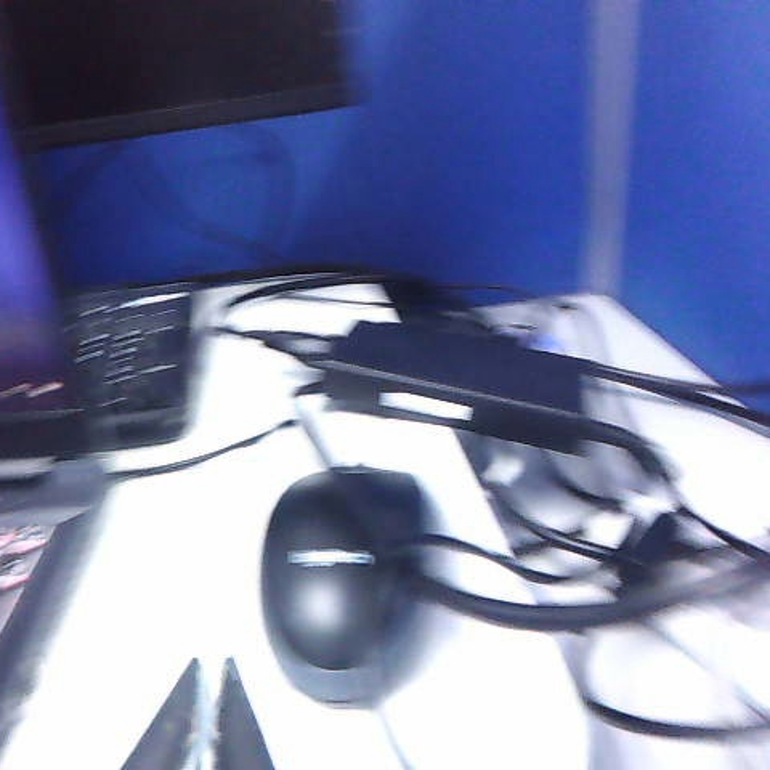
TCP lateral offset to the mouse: Right 2.5 centimetres.
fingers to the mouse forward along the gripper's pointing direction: 9.2 centimetres.
